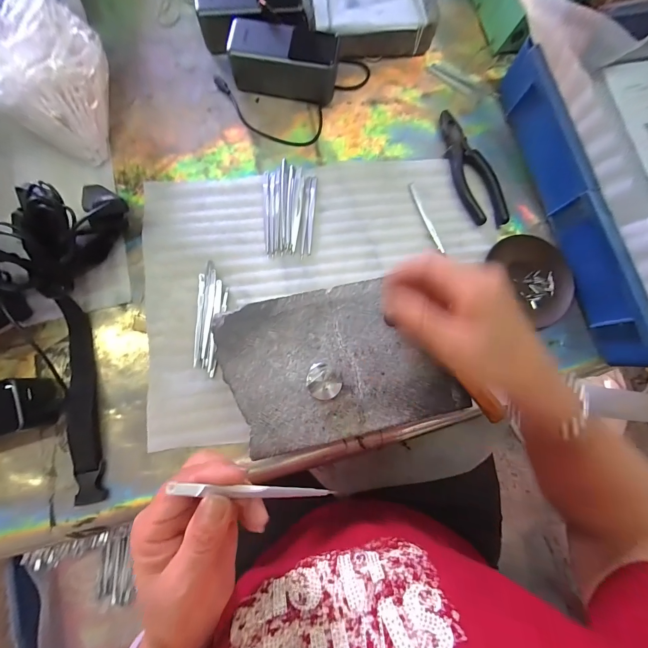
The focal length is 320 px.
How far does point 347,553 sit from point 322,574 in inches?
1.00

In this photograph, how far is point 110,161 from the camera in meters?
0.398

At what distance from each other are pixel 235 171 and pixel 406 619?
1.532 ft

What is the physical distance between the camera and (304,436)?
309 millimetres

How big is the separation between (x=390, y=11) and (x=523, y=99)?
202 millimetres

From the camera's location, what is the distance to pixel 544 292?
403 mm

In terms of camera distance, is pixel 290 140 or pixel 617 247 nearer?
pixel 617 247

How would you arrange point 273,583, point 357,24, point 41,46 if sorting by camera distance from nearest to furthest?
point 273,583 → point 41,46 → point 357,24

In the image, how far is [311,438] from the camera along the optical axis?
30.9 centimetres

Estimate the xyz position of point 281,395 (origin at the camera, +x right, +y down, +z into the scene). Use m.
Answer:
(-0.042, 0.070, 0.314)

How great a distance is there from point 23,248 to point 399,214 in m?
0.418

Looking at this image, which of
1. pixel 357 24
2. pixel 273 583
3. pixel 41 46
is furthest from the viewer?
pixel 357 24

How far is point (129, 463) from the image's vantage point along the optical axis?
35.0 centimetres

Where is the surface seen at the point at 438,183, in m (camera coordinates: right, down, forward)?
(0.150, -0.183, 0.413)

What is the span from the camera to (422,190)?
0.411 m

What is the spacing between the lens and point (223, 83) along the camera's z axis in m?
0.417

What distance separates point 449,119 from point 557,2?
0.496ft

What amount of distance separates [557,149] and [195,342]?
0.474 meters

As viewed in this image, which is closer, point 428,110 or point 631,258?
point 631,258

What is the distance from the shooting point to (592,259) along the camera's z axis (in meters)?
0.368

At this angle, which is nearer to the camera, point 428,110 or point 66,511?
point 66,511

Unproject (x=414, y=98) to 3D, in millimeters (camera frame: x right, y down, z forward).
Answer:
(125, -311, 437)

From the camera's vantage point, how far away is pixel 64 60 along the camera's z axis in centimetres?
33.7
